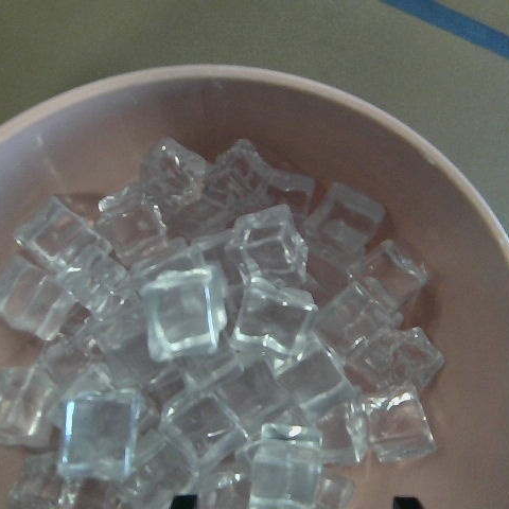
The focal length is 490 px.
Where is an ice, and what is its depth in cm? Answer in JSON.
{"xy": [401, 435], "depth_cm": 19.1}
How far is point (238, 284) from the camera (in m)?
0.176
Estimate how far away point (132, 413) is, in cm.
16.1
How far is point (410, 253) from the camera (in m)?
0.182
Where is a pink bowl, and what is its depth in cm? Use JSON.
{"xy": [83, 142], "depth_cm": 15.2}
